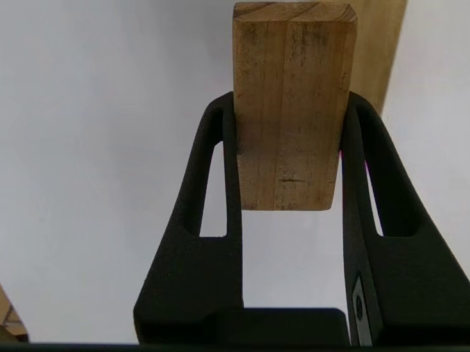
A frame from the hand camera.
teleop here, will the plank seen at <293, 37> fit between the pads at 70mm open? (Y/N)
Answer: Y.
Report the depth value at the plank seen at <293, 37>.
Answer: Approximately 0.115m.
